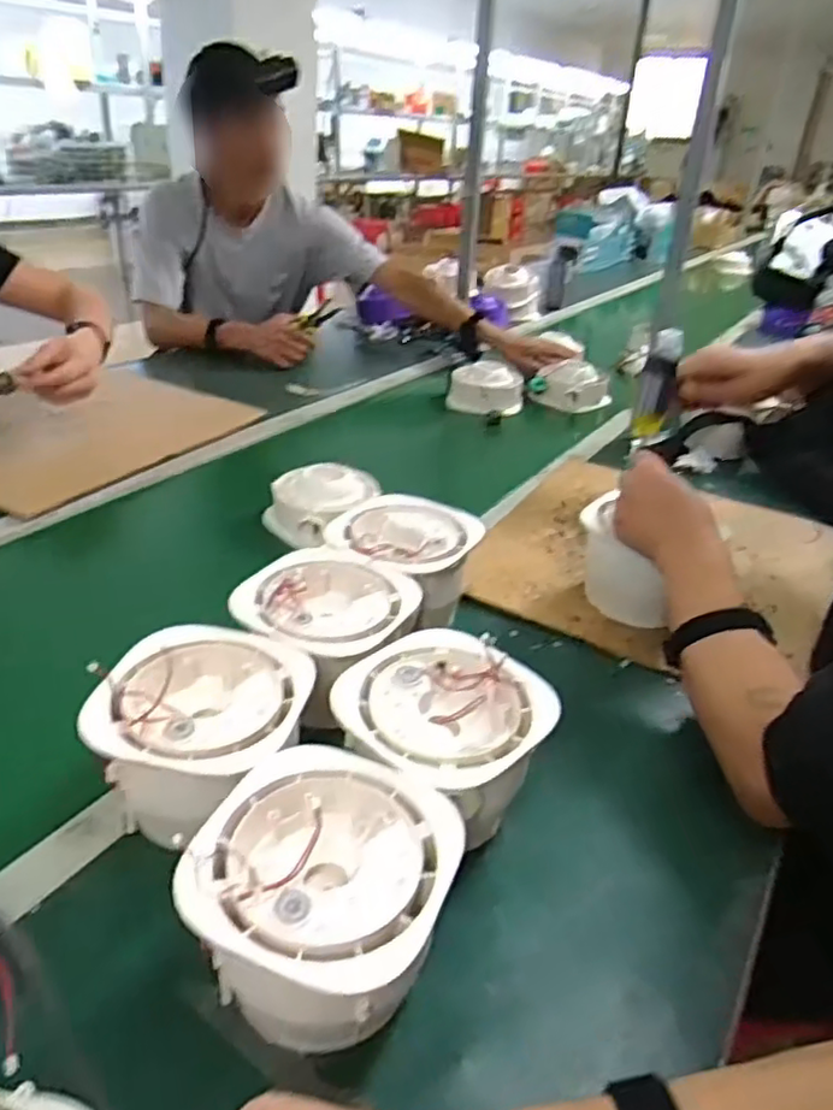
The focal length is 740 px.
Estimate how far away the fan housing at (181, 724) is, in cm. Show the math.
Edge pixels: (130, 823), (308, 656)
Physical size ≈ 17.5 cm
Size in the image = √((308 - 130)² + (823 - 656)²) = 244 px
Distance from the camera = focal length × physical size / size in the image = 740 × 17.5 / 244 = 53.1 cm
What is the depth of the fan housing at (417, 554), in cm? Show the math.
Edge pixels: (324, 530), (463, 582)
Physical size ≈ 15.3 cm
Size in the image = √((463 - 324)² + (582 - 530)²) = 148 px
Distance from the camera = focal length × physical size / size in the image = 740 × 15.3 / 148 = 76.5 cm
